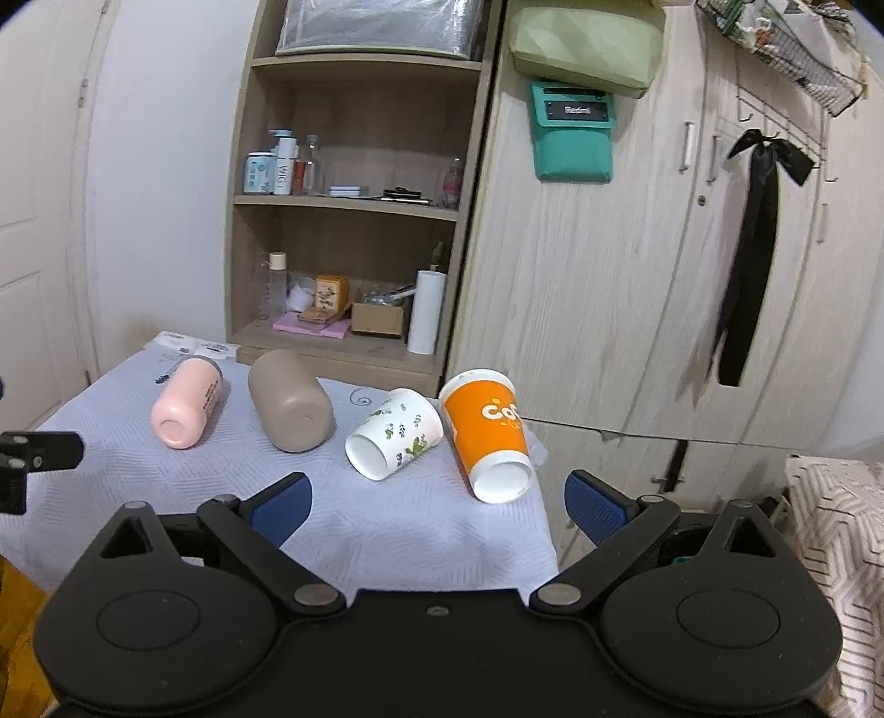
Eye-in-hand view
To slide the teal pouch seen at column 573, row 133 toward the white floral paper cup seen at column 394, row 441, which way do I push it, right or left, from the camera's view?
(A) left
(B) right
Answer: (A)
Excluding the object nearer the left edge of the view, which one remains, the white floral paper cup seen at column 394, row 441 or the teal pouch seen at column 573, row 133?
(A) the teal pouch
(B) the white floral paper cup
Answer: (A)
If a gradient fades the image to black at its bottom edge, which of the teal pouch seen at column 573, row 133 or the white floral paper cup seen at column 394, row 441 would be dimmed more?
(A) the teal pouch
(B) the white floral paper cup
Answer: (B)
